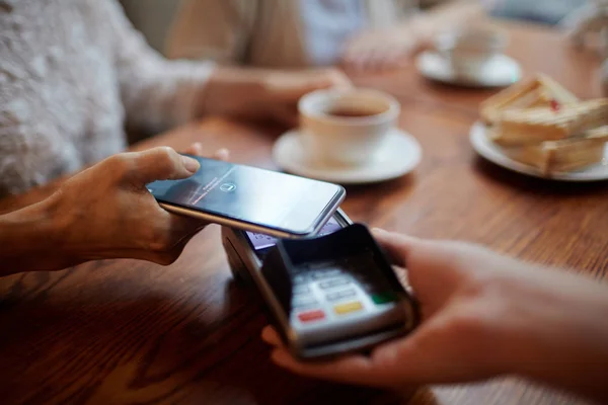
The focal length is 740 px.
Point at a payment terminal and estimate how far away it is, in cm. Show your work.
Pixel: (323, 289)
Opposite edges: (224, 246), (414, 325)
Size in pixels = sqrt((414 - 224)^2 + (325 - 246)^2) = 206 px
Actual size: about 13.7 cm
Depth = focal length * actual size / size in pixels = 740 * 13.7 / 206 = 49.2 cm
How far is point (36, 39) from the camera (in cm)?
71.4
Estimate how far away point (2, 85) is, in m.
0.68
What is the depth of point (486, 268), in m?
0.47
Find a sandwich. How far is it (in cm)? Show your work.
Pixel: (526, 97)
Opposite edges: (480, 108), (565, 89)
Size in pixels = sqrt((565 - 480)^2 + (108 - 89)^2) = 87 px
Actual size: about 9.0 cm
Depth = focal length * actual size / size in pixels = 740 * 9.0 / 87 = 76.6 cm
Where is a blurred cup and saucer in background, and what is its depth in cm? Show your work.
Pixel: (348, 139)
Opposite edges: (279, 139), (416, 141)
Size in pixels = sqrt((416 - 279)^2 + (141 - 139)^2) = 137 px
Actual size: about 13.3 cm
Depth = focal length * actual size / size in pixels = 740 * 13.3 / 137 = 71.8 cm
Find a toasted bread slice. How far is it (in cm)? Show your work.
Pixel: (562, 152)
Opposite edges: (505, 154), (605, 146)
Size in pixels = sqrt((605 - 505)^2 + (154 - 146)^2) = 100 px
Actual size: about 9.3 cm
Depth = focal length * actual size / size in pixels = 740 * 9.3 / 100 = 68.8 cm
